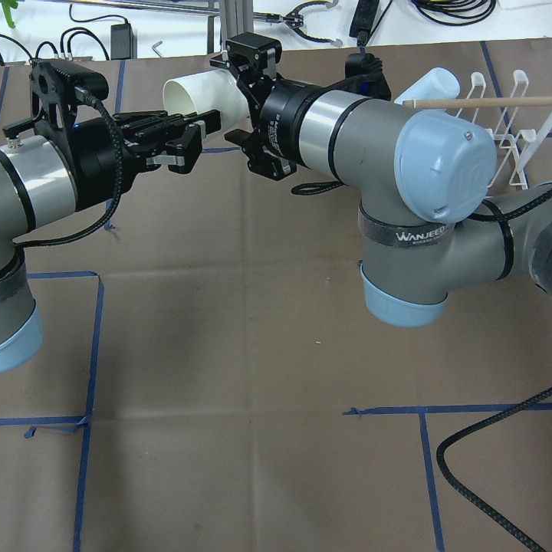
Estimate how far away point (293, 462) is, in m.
0.752
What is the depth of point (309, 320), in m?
0.845
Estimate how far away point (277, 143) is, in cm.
50.7
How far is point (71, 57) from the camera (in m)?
1.176
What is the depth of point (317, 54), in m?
1.070
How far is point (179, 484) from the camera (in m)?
0.749
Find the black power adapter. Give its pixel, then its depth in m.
(123, 37), 1.217 m
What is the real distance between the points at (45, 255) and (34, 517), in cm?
40.8
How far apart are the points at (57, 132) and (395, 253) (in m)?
0.303
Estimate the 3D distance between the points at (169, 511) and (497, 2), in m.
1.258
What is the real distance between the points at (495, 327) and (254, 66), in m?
0.566
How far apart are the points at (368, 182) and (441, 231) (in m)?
0.071
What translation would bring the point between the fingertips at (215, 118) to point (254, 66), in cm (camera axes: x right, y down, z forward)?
4.1, -3.3, -5.8
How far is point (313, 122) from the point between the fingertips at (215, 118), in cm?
15.2
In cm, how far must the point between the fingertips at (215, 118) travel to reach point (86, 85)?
18.5
